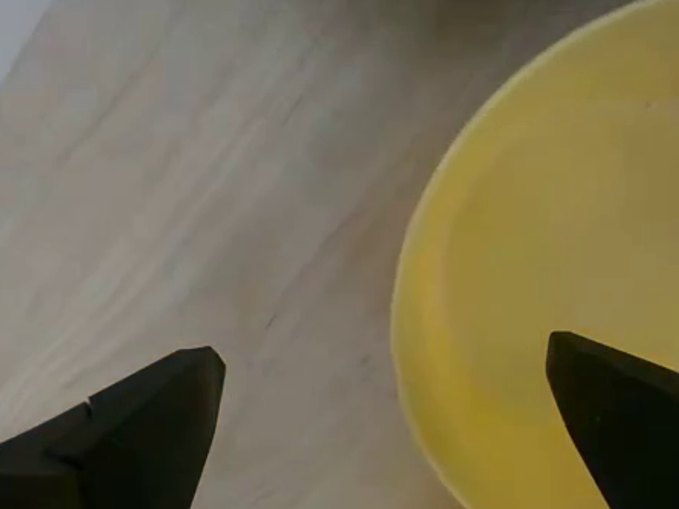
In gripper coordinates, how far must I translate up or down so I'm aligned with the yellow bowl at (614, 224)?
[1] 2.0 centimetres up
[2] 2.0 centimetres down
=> 1
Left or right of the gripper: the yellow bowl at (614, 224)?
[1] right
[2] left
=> 1
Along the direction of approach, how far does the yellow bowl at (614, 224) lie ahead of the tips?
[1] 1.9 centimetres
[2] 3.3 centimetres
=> 2
